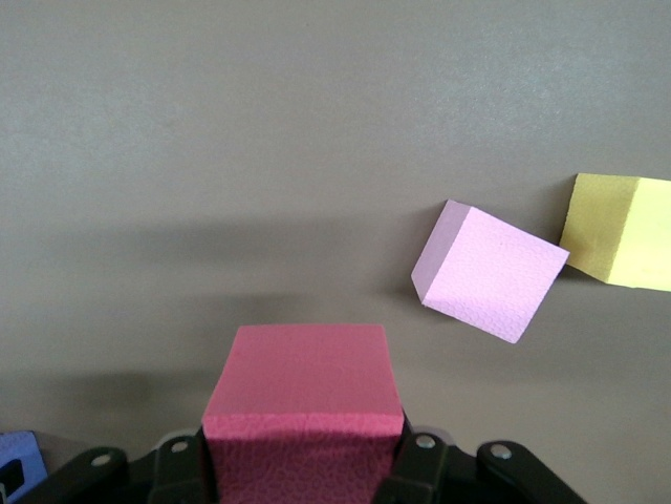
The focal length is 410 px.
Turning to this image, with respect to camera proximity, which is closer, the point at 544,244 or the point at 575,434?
the point at 544,244

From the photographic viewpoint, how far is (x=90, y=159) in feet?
0.936

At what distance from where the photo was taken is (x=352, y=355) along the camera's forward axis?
0.147m

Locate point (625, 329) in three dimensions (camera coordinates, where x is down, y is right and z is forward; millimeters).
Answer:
(54, 205, 287)

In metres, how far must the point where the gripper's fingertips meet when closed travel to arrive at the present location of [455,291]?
0.104

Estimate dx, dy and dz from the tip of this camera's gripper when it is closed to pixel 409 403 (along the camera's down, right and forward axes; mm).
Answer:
(55, 66, 147)

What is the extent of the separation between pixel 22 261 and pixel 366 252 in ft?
0.857

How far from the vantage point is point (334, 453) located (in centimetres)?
11.7

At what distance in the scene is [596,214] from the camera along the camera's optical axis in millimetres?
241

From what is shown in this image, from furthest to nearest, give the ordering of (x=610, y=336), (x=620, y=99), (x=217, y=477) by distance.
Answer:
1. (x=610, y=336)
2. (x=620, y=99)
3. (x=217, y=477)

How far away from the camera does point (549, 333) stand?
11.47 inches

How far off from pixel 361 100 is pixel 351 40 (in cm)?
3.7

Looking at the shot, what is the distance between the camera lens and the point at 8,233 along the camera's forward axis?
302 mm

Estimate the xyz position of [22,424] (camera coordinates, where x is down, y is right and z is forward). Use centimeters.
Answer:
(14.4, -26.5, 33.8)

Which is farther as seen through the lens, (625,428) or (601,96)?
(625,428)

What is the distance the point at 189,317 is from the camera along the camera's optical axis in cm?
30.7

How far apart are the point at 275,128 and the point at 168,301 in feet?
0.497

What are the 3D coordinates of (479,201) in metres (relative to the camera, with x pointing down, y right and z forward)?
(-0.036, 0.096, 0.274)

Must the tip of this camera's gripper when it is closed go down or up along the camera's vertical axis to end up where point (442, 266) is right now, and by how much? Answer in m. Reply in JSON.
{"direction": "up", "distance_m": 0.053}

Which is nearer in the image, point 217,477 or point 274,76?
point 217,477

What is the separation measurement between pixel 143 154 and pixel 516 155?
25.5 cm

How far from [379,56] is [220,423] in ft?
0.768

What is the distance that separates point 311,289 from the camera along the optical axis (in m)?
0.296

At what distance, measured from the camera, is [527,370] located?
299 millimetres

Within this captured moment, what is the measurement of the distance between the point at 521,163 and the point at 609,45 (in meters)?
0.085

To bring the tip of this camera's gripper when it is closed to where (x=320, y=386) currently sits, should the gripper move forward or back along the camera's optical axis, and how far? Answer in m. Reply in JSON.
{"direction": "back", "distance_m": 0.037}

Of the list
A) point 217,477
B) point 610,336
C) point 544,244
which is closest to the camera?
point 217,477
